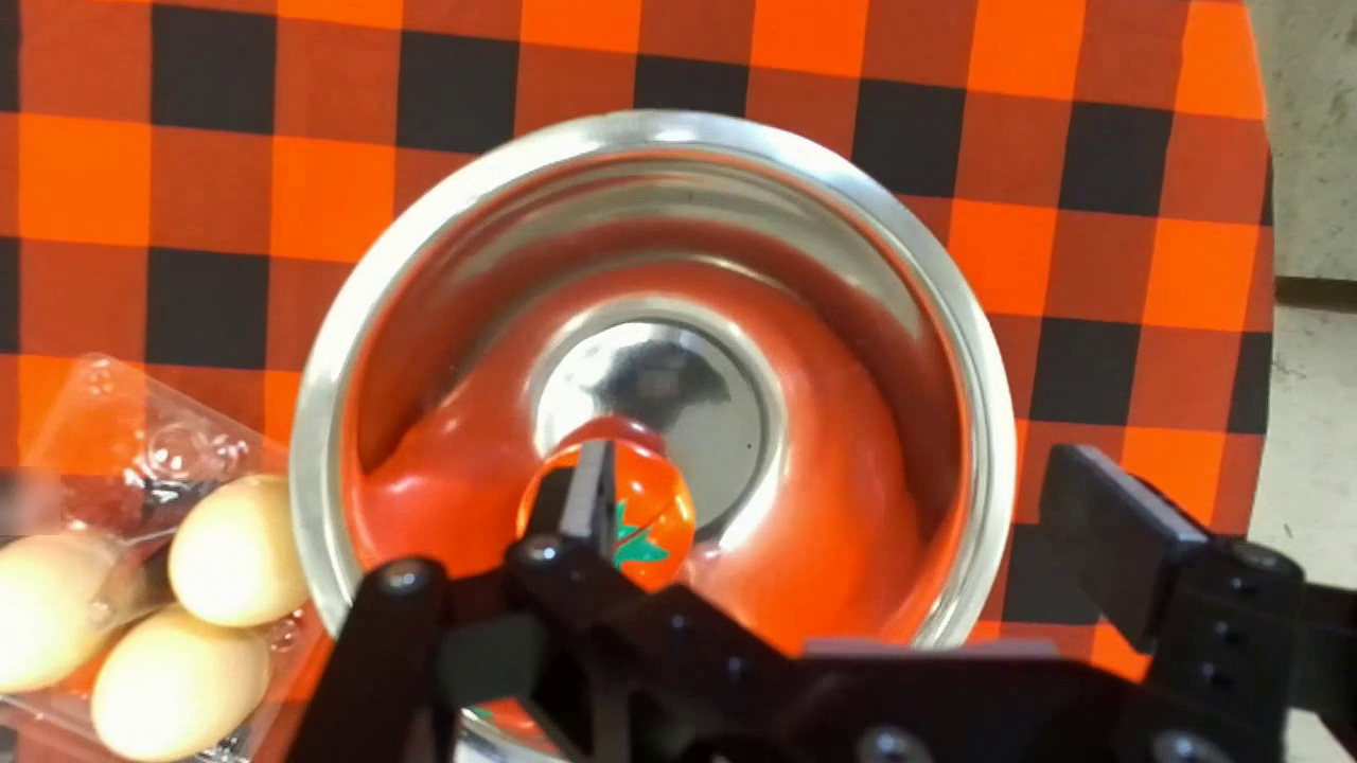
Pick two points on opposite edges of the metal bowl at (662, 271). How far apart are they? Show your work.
Physical size ≈ 18.9 cm
Edges: (306, 365), (1008, 390)
Size in the image = √((1008 - 306)² + (390 - 365)²) = 702 px
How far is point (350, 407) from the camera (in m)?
0.204
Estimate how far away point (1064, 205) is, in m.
0.292
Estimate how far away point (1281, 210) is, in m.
1.055
